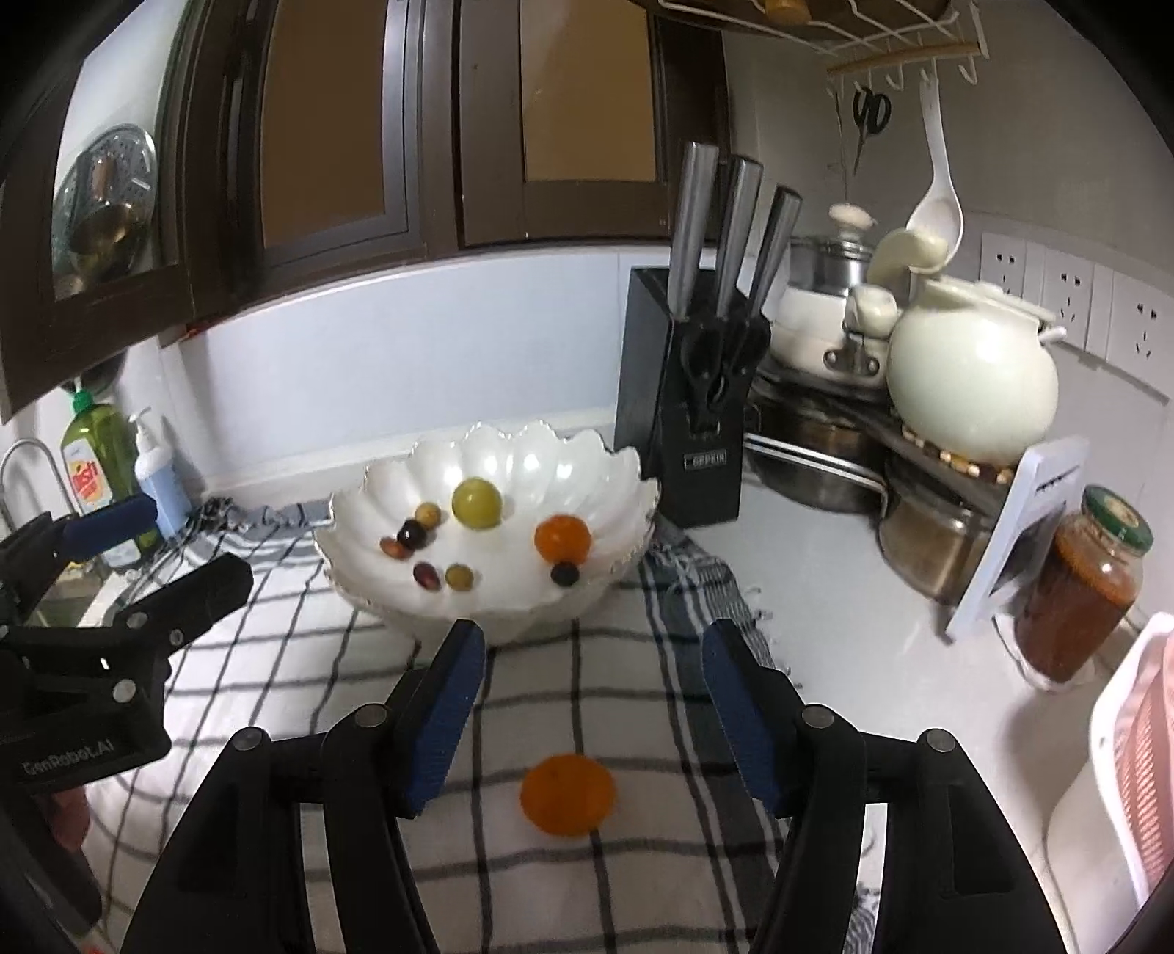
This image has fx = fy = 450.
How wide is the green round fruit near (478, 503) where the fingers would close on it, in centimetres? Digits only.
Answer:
4.8
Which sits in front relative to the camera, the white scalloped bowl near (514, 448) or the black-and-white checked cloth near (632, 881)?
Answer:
black-and-white checked cloth
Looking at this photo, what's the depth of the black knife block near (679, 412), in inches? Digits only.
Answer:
14.7
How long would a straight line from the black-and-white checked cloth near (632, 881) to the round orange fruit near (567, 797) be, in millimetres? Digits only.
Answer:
59
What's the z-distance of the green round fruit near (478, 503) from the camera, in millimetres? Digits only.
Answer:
401
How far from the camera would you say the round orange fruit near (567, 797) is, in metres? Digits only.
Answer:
0.180
